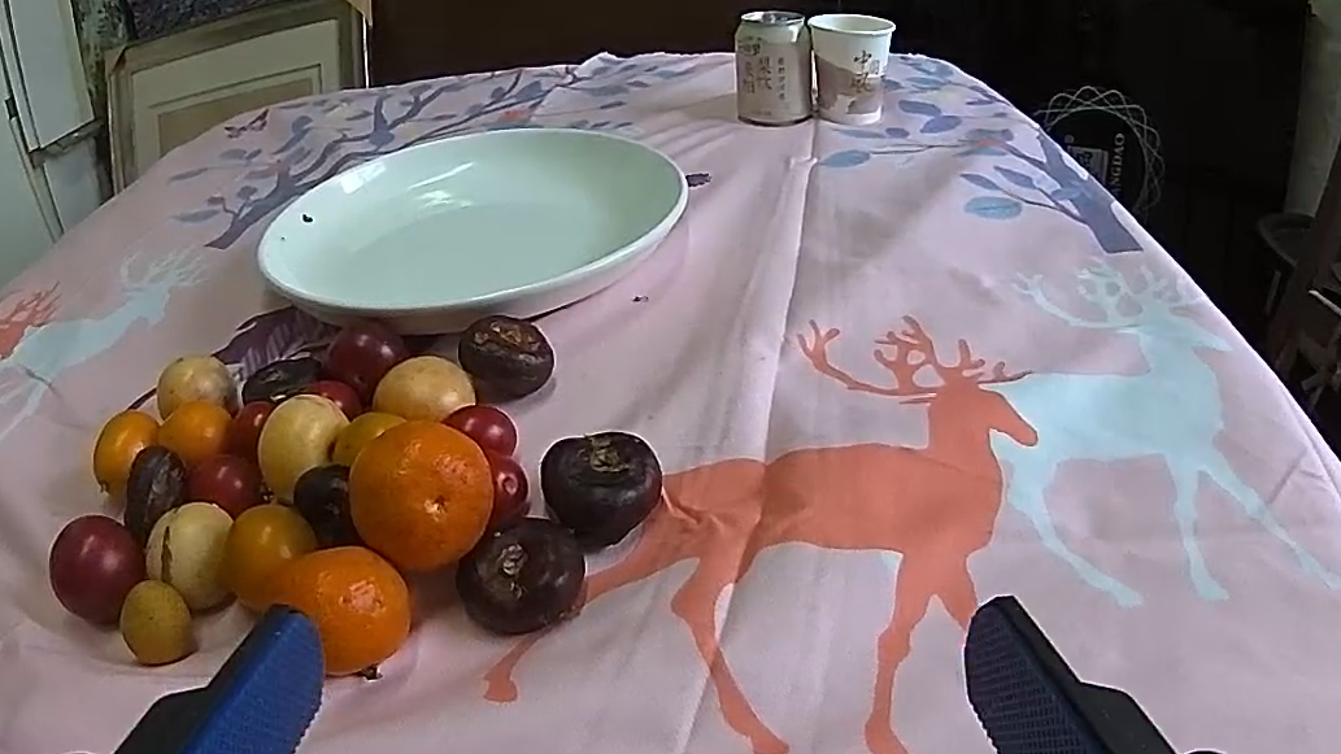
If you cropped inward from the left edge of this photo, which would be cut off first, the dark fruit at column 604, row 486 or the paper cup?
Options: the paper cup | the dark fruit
the dark fruit

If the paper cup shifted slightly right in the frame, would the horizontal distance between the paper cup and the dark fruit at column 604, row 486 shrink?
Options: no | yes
no

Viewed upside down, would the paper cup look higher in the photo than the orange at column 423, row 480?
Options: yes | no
no

